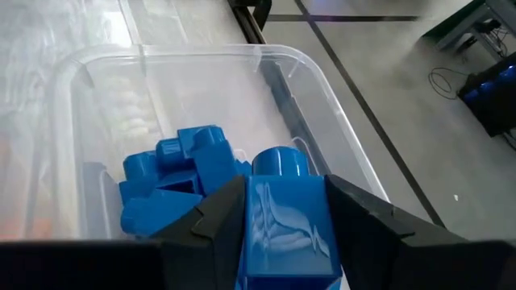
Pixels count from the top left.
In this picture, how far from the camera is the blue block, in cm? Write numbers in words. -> Nine centimetres
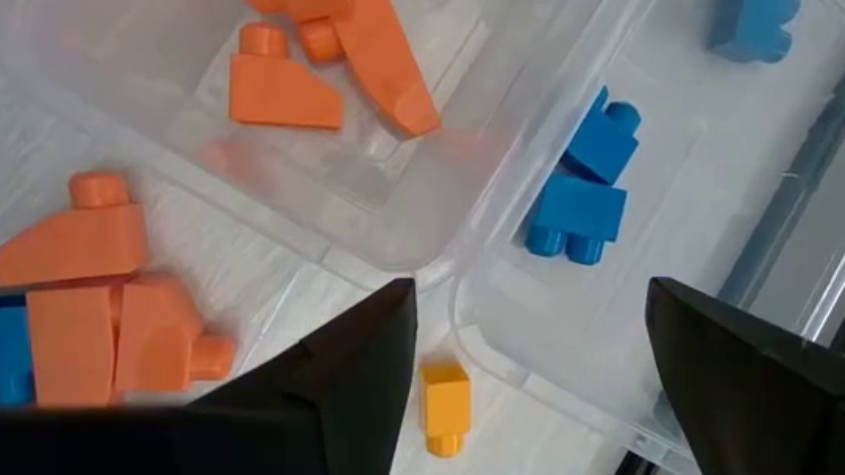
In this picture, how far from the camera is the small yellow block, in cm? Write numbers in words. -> Thirty-five centimetres
